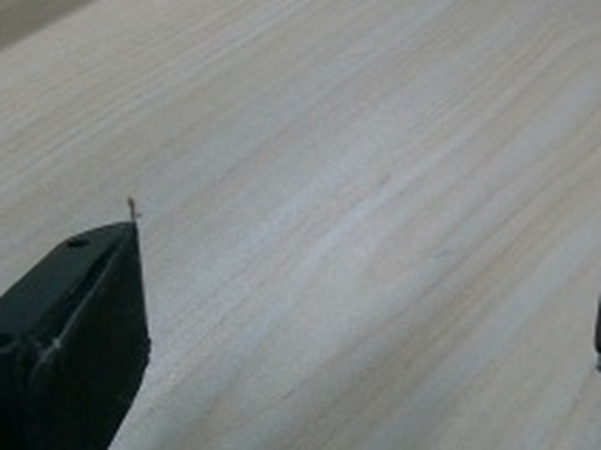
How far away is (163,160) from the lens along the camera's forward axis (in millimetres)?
150

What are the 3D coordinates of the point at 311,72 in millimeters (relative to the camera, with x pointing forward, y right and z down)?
(167, 3, -41)

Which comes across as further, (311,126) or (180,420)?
(311,126)

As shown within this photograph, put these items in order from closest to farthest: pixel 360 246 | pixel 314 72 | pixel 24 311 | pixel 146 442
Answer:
pixel 24 311
pixel 146 442
pixel 360 246
pixel 314 72

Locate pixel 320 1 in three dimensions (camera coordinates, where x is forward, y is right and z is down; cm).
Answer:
(18.0, 0.6, -6.6)

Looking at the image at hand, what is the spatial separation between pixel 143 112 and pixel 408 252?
7.4 centimetres

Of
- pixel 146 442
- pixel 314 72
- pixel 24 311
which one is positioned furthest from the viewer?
pixel 314 72

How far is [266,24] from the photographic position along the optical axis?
0.174 metres

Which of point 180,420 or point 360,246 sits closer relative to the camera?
point 180,420

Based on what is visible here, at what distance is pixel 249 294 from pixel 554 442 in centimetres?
7.0

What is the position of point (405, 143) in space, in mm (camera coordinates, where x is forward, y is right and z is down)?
(158, 27, -21)

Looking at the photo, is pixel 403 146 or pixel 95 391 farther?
pixel 403 146

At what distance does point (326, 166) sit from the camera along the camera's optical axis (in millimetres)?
152

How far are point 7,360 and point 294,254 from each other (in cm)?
8.3

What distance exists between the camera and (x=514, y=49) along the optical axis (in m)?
0.177

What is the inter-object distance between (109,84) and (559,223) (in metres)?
0.119

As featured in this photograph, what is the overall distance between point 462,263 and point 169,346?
2.67 inches

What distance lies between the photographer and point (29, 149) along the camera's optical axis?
5.85 inches

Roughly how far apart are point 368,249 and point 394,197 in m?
0.016

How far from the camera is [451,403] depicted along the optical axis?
0.127 m

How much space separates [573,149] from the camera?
0.529 feet

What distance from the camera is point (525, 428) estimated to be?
0.411 ft

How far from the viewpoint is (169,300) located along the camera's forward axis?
0.133 m
